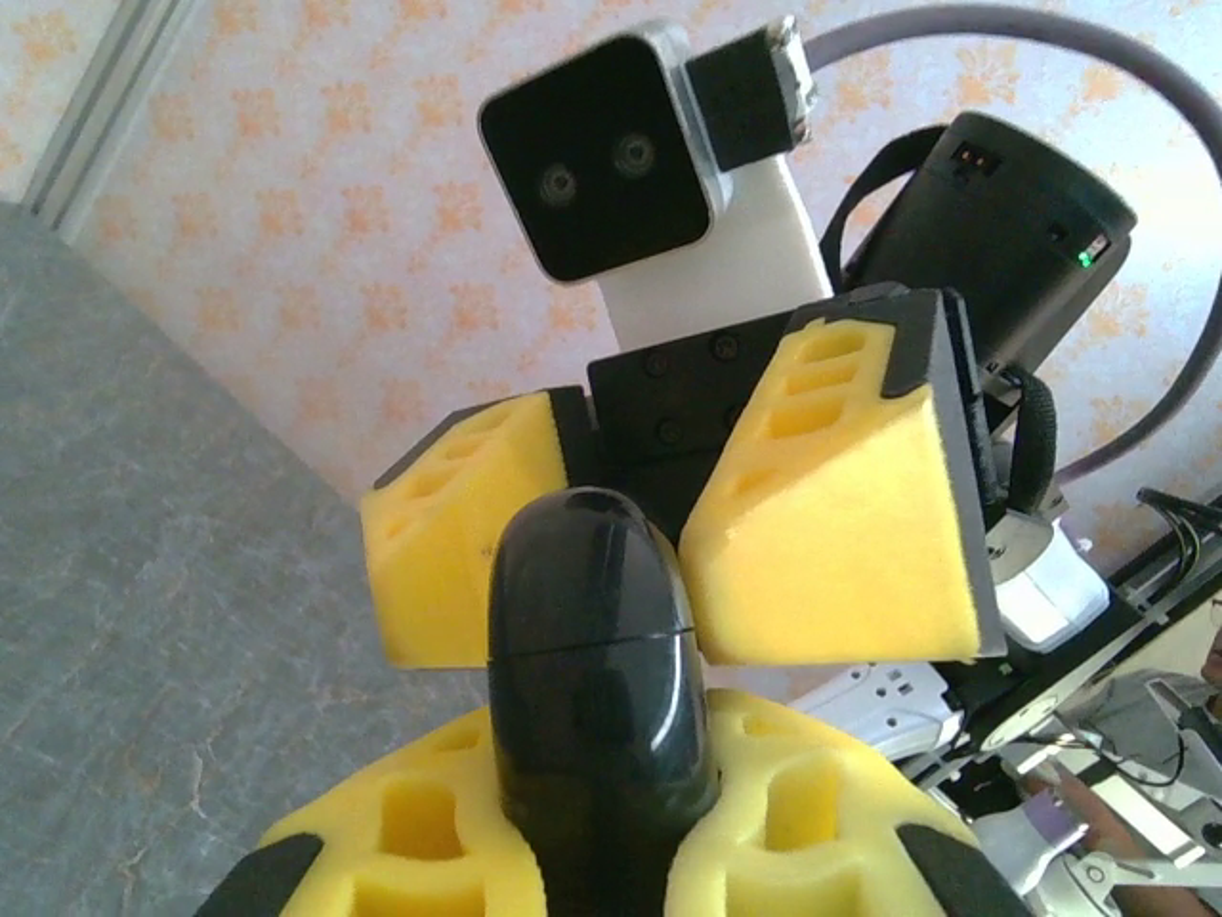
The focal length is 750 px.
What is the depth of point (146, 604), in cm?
49.3
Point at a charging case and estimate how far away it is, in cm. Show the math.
Pixel: (594, 660)
Opposite edges: (493, 722), (704, 687)
Apparent size = √((704 - 493)² + (722 - 687)²) = 214 px
Actual size ≈ 2.0 cm
Depth = focal length · actual size / apparent size = 750 · 2.0 / 214 = 7.0 cm
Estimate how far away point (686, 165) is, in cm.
14.6
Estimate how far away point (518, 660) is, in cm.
6.9
